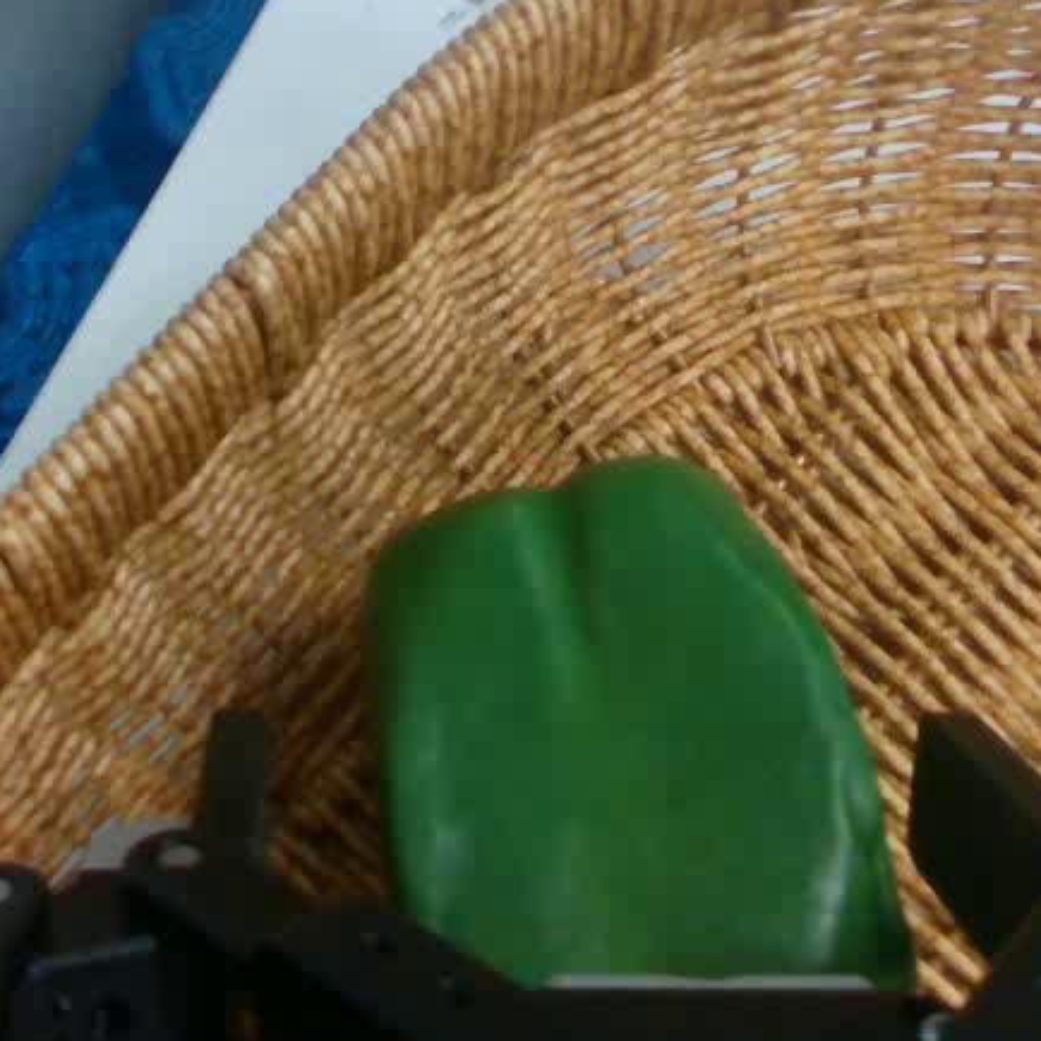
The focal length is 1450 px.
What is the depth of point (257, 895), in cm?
12.5
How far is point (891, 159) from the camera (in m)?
0.250
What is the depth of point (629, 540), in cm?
19.4
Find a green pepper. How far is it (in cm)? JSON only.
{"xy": [632, 790], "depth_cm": 17.8}
